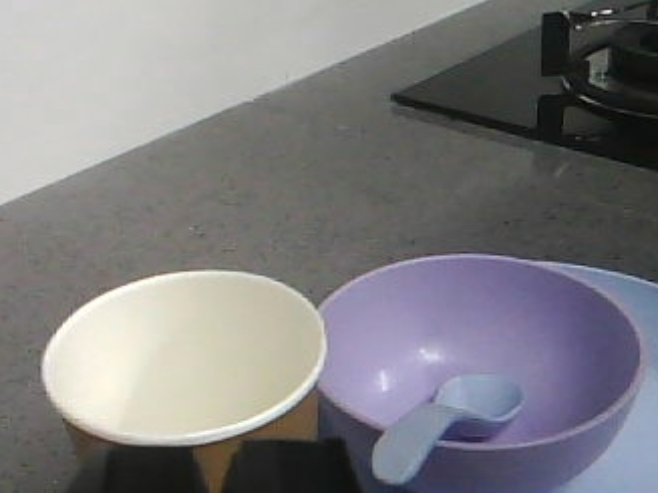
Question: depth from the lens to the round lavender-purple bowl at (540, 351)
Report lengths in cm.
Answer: I'd say 46.4 cm.

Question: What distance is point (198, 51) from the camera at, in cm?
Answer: Somewhere near 79.0 cm.

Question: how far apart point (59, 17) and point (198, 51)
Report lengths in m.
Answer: Estimated: 0.134 m.

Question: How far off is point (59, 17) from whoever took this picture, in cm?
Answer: Roughly 68.7 cm.

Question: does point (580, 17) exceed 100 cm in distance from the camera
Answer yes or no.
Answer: No.

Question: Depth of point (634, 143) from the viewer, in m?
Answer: Maybe 0.715 m.

